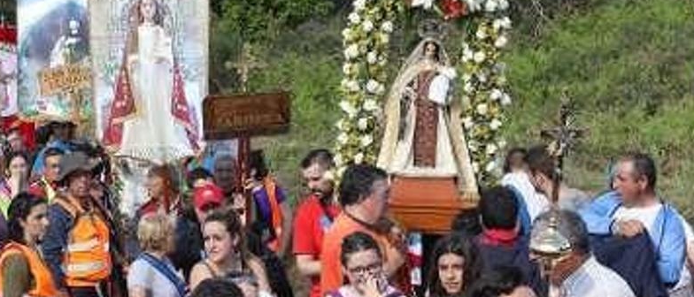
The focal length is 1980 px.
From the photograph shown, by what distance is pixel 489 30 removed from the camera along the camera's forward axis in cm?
1481

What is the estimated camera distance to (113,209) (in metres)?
12.6

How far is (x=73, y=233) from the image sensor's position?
36.6 ft

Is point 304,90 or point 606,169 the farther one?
point 304,90

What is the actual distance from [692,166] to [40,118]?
7139 millimetres

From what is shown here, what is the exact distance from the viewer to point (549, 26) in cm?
3205

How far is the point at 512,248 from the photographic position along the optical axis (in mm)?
9304

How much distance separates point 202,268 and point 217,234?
17 centimetres

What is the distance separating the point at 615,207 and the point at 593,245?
1.68ft

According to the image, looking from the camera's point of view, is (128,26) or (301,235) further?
(128,26)

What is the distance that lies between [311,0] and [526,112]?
16.6 metres

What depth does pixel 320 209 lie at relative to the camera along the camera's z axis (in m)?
11.0

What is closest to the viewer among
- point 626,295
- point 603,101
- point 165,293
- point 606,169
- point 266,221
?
point 626,295

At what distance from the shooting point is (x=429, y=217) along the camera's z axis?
14020 mm

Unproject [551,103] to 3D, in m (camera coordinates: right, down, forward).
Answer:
(2.86, -0.63, 27.62)

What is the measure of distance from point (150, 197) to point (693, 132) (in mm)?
10969

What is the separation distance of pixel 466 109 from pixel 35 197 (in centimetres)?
514

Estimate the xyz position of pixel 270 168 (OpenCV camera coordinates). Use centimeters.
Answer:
(-89, 23, 2302)

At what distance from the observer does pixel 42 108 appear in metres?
19.7

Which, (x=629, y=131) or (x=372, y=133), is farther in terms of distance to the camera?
(x=629, y=131)

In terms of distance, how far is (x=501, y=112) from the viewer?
49.5 ft

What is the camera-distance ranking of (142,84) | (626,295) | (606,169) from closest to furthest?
(626,295), (142,84), (606,169)

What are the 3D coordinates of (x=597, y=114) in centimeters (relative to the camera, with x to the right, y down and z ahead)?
(329, -45, 2600)
